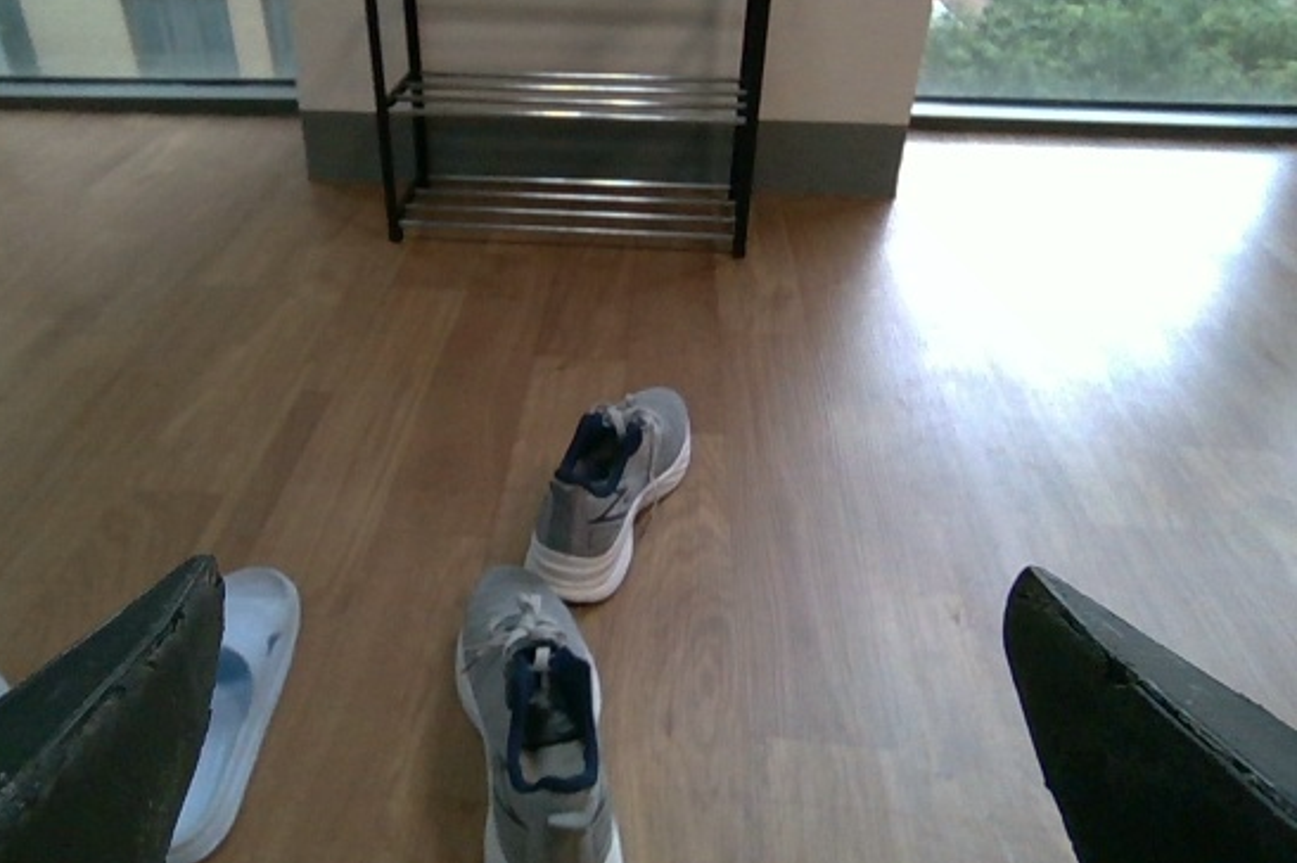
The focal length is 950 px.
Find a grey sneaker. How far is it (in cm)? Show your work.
Pixel: (525, 669)
Endpoints: (487, 759), (597, 742)
Apparent size = √((597 − 487)² + (759 − 742)²) = 111 px
Real size ≈ 6.5 cm
Distance = focal length × real size / apparent size = 950 × 6.5 / 111 = 55.6 cm
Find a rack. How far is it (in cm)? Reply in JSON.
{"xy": [624, 207], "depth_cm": 145.1}
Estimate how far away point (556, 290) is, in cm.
122.7
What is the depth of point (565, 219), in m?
1.418
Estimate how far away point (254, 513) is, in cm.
86.3
